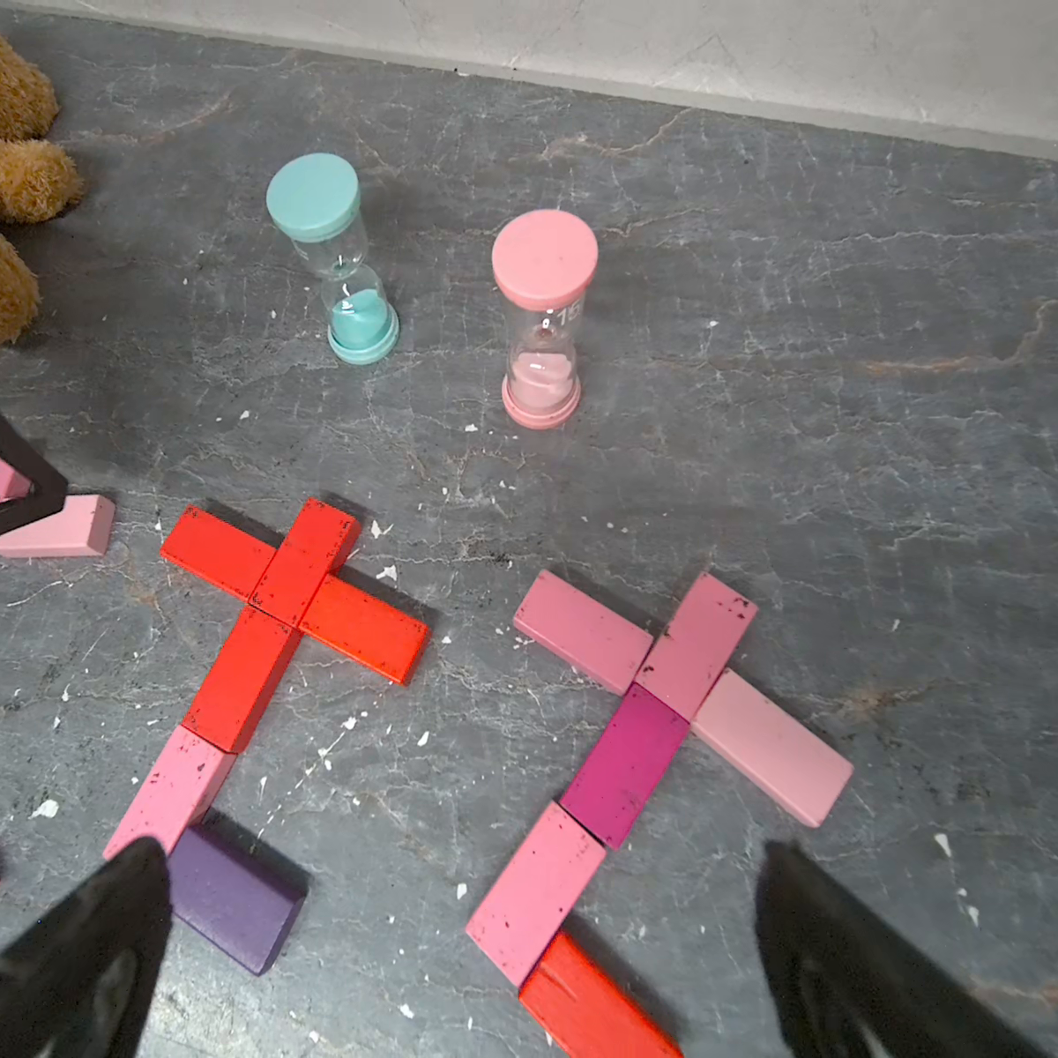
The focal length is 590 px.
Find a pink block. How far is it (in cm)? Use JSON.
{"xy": [551, 868], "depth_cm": 24.5}
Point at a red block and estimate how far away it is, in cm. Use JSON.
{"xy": [581, 1008], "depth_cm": 22.9}
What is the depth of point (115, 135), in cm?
45.7
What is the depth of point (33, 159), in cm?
41.5
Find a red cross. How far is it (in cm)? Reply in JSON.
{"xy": [286, 582], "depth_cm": 29.8}
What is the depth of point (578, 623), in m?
0.28
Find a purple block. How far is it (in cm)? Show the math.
Position in the image: (628, 762)
Endpoints: (587, 829), (664, 703)
Size in the image = √((664 - 587)² + (829 - 703)²) = 148 px
Real size ≈ 6.0 cm
Distance from the camera = focal length × real size / size in the image = 590 × 6.0 / 148 = 23.9 cm
